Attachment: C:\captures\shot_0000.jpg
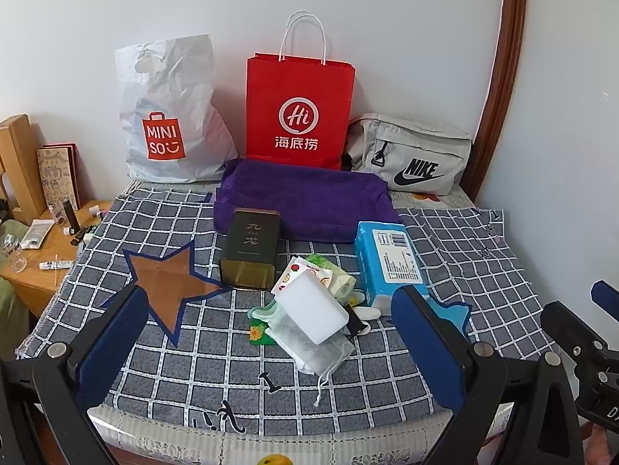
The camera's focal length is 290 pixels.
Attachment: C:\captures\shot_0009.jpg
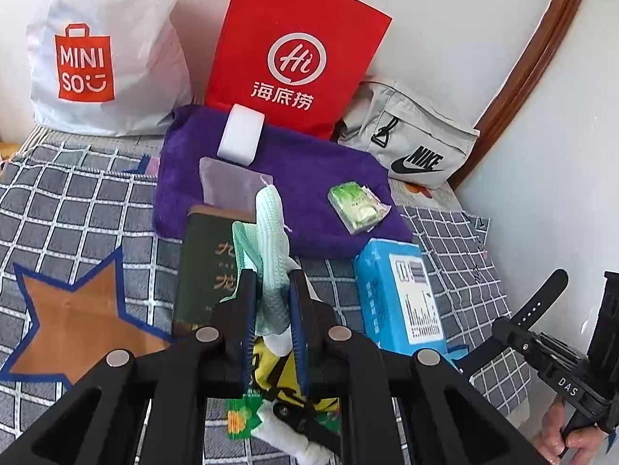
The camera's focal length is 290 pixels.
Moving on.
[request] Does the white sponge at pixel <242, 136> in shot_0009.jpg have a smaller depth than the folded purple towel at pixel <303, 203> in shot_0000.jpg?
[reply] Yep.
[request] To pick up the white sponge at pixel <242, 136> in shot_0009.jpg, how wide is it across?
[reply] 53mm.
